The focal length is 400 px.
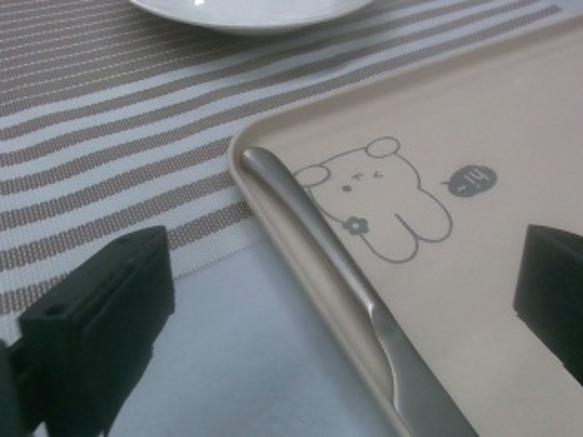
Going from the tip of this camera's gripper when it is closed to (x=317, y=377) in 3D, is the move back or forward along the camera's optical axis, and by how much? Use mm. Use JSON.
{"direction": "forward", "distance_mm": 37}

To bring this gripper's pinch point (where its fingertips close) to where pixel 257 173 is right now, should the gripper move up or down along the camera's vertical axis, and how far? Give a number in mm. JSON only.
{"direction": "up", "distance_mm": 30}

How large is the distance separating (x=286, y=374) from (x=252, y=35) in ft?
0.789

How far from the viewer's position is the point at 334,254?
17.9 cm

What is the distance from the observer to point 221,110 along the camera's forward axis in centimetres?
24.0

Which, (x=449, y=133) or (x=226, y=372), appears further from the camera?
(x=449, y=133)

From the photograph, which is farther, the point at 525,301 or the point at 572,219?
the point at 572,219

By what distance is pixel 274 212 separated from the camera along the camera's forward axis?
19.3 centimetres

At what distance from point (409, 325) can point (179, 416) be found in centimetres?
9.4

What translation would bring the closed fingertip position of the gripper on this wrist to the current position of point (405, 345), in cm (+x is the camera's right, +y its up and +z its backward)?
(3.2, -4.3, -4.3)

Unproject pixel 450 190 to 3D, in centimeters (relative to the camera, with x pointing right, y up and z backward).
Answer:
(8.4, 1.5, -20.5)

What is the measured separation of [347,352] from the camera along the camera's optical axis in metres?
0.150

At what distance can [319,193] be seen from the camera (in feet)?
0.657

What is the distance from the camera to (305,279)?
166 millimetres

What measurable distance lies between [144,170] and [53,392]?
162mm

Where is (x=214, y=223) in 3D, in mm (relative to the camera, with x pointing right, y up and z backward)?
(-37, -2, -190)

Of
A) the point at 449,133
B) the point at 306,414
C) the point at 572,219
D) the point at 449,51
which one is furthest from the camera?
the point at 449,51

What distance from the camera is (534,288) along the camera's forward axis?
0.085 meters

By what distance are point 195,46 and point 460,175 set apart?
0.200 meters

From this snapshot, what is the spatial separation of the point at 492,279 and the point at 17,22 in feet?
1.174

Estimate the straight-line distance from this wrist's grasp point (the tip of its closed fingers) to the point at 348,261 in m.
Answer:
0.066

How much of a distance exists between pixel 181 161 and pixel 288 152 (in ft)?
0.190

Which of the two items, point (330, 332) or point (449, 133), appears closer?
point (330, 332)

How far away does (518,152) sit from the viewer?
22.4 cm

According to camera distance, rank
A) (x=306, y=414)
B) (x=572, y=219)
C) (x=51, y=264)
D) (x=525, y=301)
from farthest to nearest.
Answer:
(x=572, y=219) > (x=51, y=264) > (x=306, y=414) > (x=525, y=301)

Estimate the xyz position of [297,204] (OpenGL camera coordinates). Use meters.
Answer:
(0.003, 0.007, -0.193)

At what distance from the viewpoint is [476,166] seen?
0.707 feet
